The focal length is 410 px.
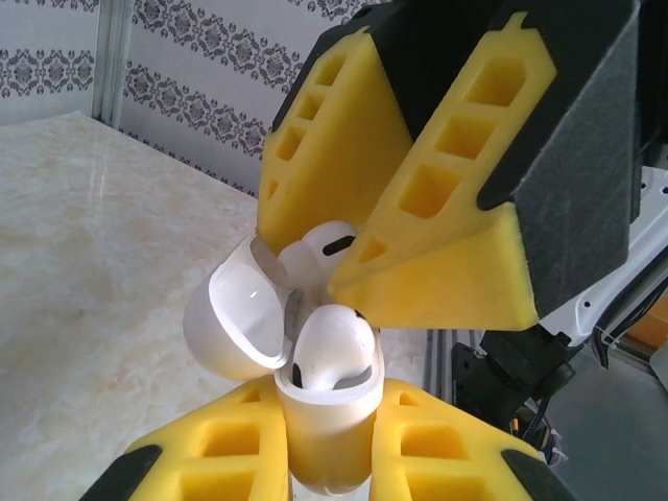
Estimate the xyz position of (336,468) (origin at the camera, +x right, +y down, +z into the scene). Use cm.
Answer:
(0.2, 4.1, 7.8)

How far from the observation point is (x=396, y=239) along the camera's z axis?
0.076 metres

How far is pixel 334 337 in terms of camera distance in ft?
0.249

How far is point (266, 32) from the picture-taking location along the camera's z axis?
2.223 feet

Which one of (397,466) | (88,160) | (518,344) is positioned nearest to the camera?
(397,466)

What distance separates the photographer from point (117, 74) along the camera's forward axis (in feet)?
2.500

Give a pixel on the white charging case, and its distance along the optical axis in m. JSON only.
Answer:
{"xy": [323, 419], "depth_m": 0.072}

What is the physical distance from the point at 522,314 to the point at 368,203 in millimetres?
61

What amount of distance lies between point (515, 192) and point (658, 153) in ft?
0.228

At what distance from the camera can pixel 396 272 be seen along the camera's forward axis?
0.075 metres

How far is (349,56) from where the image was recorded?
111 millimetres

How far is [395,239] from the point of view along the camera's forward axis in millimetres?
76

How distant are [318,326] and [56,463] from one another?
31.4cm

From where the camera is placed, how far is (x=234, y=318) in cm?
7.7

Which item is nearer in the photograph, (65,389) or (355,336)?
(355,336)

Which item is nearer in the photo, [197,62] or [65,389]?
[65,389]

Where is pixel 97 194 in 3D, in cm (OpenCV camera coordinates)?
(-31.7, -8.2, 56.3)

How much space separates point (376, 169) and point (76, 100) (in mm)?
815
